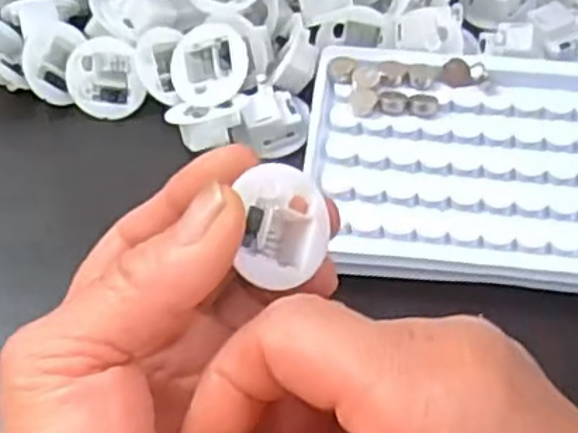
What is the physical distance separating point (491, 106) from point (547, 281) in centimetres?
7.5

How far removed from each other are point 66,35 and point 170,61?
0.047 m

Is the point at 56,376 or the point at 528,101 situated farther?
the point at 528,101

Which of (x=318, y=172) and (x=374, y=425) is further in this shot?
(x=318, y=172)

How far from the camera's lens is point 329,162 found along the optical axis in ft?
1.029

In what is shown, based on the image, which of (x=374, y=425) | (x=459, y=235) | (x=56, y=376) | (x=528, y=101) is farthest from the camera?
(x=528, y=101)

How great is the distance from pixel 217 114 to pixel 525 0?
15.0 cm

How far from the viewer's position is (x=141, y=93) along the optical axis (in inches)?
13.34

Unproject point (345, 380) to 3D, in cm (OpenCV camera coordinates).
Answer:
(1.2, 3.6, 18.1)

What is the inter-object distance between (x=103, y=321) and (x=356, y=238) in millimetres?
117

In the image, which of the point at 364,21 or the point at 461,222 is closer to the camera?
the point at 461,222

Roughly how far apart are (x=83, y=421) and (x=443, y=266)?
0.147 metres

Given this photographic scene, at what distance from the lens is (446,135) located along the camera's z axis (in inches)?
12.52

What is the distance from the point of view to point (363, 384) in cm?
17.8

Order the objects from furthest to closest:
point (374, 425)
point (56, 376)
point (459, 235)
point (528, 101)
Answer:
point (528, 101), point (459, 235), point (56, 376), point (374, 425)

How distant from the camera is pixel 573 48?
0.349 metres

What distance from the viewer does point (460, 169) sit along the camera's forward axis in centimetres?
31.1

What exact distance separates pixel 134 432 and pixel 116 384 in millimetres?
12

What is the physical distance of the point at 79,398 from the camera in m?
0.194

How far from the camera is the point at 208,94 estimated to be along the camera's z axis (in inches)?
13.01

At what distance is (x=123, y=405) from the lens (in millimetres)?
199

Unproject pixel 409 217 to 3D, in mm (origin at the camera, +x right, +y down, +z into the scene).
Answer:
(43, 0, 299)

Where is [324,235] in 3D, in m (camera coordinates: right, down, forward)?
(0.010, 0.005, 0.230)
